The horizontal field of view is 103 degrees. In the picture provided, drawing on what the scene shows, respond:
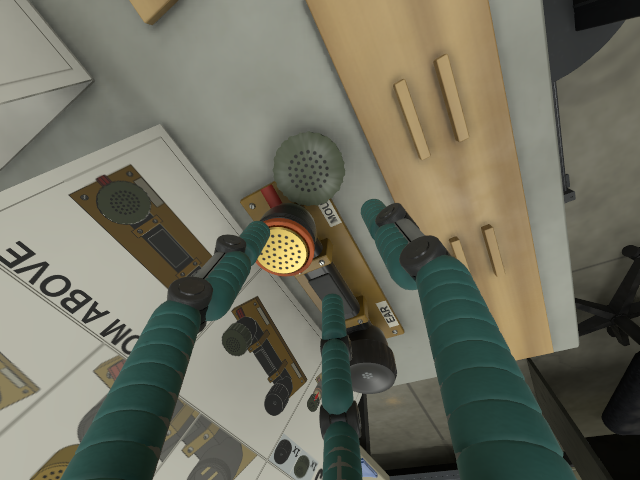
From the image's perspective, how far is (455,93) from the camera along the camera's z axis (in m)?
0.180

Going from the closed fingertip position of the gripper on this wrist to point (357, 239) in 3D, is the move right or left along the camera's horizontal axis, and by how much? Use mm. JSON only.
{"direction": "right", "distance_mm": 38}

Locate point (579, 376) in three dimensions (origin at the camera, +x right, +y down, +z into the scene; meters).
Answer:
(1.649, 0.868, 1.635)

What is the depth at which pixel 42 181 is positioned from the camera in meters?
0.167

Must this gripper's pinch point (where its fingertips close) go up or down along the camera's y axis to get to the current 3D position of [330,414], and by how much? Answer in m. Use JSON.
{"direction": "down", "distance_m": 0.070}

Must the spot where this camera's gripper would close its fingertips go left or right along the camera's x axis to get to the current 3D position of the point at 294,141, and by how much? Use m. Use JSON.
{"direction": "left", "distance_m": 0.020}

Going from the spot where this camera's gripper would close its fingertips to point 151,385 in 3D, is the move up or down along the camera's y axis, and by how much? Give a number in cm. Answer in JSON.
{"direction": "down", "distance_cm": 2.4}

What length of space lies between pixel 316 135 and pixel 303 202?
54 millimetres

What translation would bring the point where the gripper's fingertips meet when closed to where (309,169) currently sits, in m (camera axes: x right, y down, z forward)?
(-0.009, -0.068, 0.039)

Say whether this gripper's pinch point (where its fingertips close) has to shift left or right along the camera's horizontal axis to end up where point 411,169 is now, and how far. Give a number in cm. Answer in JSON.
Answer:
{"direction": "right", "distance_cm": 7.7}

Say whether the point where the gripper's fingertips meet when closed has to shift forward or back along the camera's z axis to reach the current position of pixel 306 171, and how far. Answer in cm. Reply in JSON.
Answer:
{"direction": "forward", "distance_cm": 3.9}

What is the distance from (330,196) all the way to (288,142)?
0.054m

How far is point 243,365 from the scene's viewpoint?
0.256m

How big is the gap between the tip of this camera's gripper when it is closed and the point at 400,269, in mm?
81

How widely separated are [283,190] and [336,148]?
55mm

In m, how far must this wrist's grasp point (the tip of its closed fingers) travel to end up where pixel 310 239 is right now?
0.030

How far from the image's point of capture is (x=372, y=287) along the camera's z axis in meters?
0.287

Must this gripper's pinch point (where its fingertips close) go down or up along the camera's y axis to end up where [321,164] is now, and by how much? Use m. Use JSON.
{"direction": "up", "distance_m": 0.072}

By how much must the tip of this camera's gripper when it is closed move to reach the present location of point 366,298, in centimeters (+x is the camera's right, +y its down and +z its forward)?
(5.3, 5.5, 13.0)

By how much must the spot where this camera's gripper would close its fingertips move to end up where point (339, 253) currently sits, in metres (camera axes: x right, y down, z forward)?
(0.020, 0.002, 0.101)
